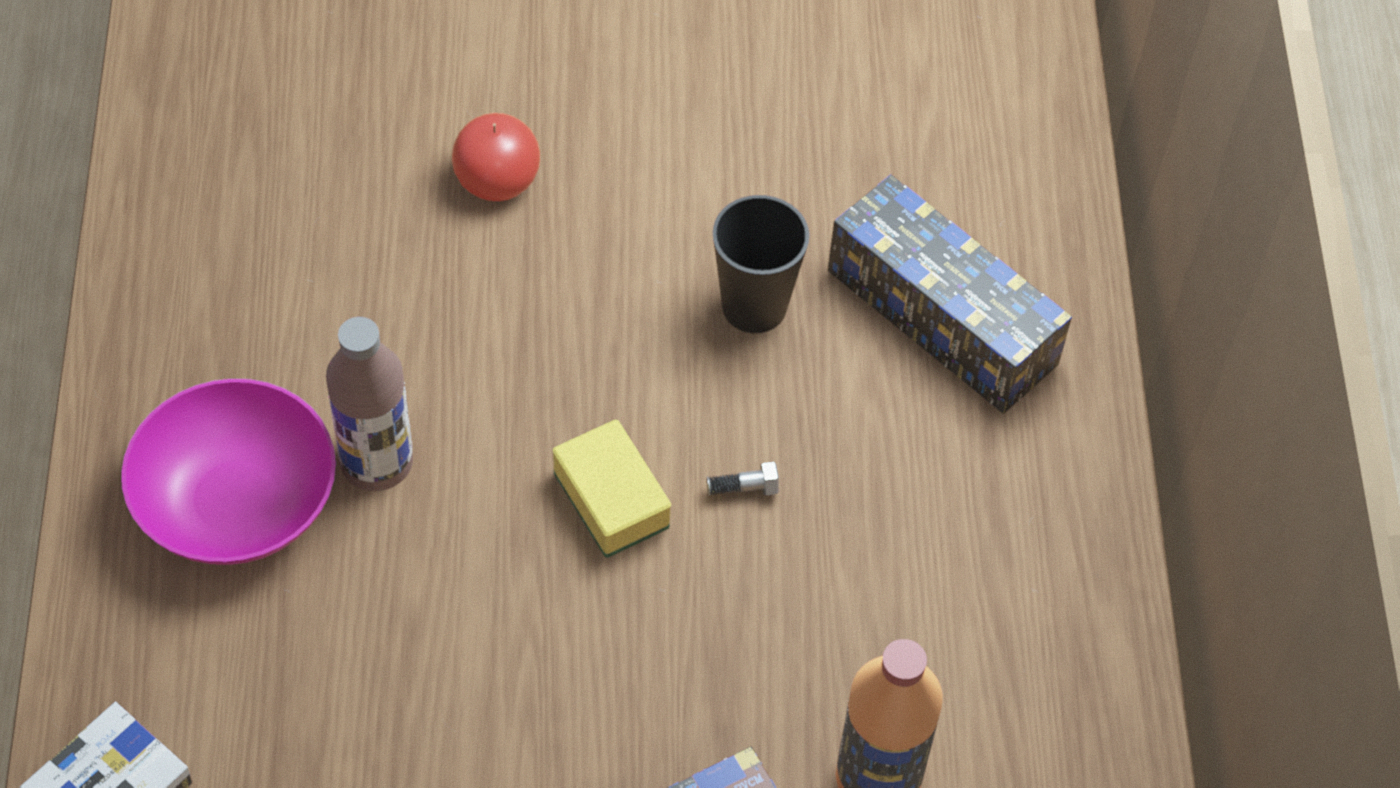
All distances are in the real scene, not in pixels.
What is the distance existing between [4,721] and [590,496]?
907mm

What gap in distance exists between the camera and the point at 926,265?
2108 millimetres

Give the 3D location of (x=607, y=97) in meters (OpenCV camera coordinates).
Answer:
(-0.081, -0.260, 2.281)

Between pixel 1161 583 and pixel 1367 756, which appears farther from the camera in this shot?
pixel 1161 583

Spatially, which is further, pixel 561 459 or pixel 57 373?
pixel 57 373

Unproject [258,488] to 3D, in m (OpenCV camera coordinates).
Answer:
(-0.349, 0.075, 2.056)

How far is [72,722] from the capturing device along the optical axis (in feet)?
6.393

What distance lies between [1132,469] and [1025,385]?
10.9 centimetres

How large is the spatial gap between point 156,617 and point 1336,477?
2.950 feet

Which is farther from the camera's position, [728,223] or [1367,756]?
[728,223]

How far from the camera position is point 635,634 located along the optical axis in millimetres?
2003

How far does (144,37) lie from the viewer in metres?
2.300

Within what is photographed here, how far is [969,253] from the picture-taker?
2.116 metres

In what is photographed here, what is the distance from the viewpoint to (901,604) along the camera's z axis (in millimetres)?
2024

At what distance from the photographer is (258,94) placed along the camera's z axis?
2.270m

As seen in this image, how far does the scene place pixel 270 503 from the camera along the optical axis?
2.049 meters

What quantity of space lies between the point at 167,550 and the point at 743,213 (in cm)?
53.1
